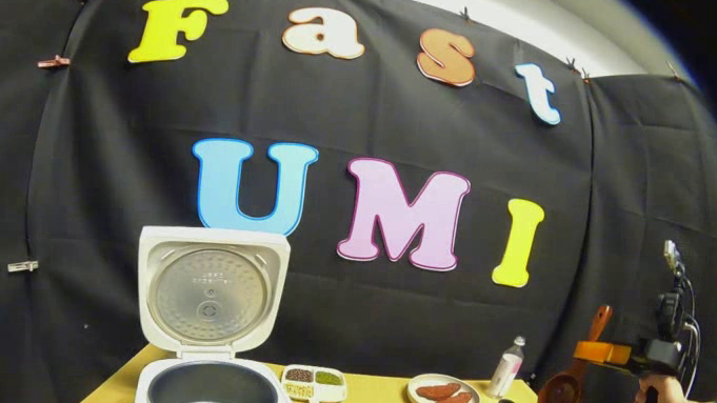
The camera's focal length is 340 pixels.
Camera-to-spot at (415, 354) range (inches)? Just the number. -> 35.7
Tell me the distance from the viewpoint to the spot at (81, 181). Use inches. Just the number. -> 28.9
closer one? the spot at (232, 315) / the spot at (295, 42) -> spot at (232, 315)
